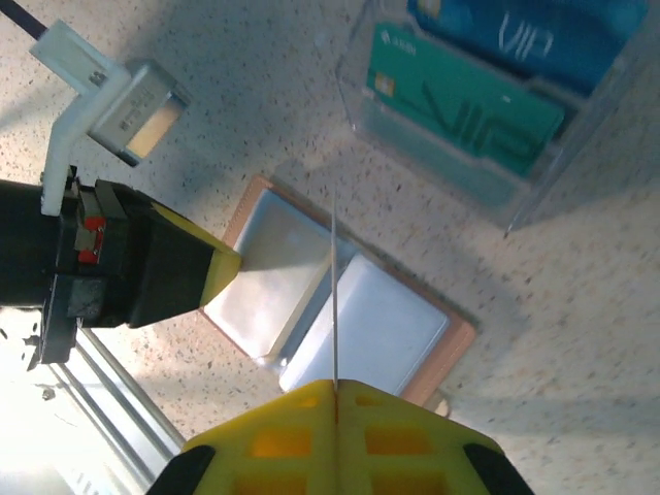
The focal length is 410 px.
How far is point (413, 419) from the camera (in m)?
0.07
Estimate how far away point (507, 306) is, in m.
0.20
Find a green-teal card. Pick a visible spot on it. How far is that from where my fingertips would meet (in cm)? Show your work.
Where the fingertips would meet: pixel (337, 401), depth ≈ 9.3 cm
Green-teal card: pixel (468, 105), depth ≈ 16.9 cm
Ahead = object depth - fingertip depth = 16.9 - 9.3 = 7.6 cm
Right of the fingertips ≈ 5.6 cm
Down from the fingertips ≈ -9.6 cm
Total distance = √(ahead² + right² + down²) = √(7.6² + 5.6² + (-9.6)²) = 13.5 cm
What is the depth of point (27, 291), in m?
0.17
